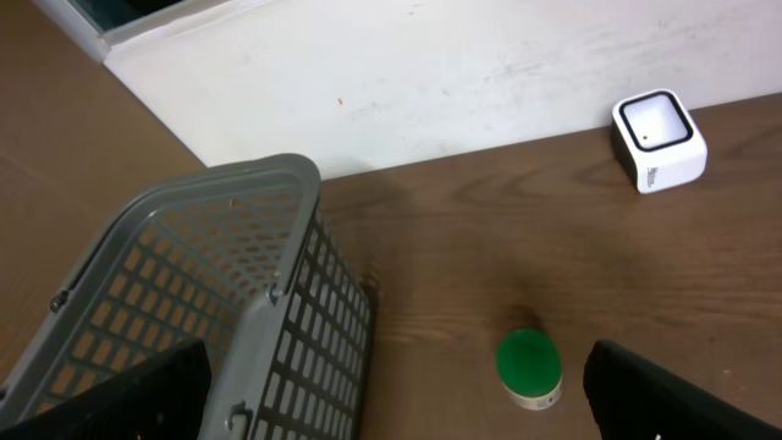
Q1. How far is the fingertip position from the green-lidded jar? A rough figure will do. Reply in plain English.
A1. It's 367 mm.

